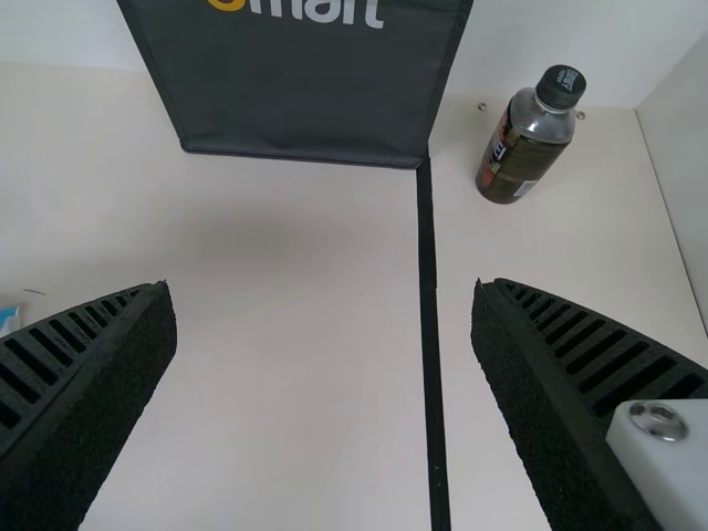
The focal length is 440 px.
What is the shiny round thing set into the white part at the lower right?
A metal screw or bolt head
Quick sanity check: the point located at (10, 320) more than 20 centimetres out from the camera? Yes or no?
Yes.
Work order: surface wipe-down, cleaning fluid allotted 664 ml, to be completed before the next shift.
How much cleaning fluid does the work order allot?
The work order allots 664 ml of cleaning fluid.
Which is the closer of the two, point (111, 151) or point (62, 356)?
That's point (62, 356).
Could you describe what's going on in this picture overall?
A camera looks down past two dark, ribbed gripper fingers at a pale, mostly empty surface with a black strip running along it. A small drink bottle stands toward the upper right, near the white walls. At the top is a dark grey fabric-like item with partly cut-off lettering on it.
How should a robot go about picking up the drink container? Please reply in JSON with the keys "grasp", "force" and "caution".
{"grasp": "close the fingers around the sides of the body, below the cap", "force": "gentle but firm", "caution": "keep it upright and avoid squashing it or bumping the nearby wall"}
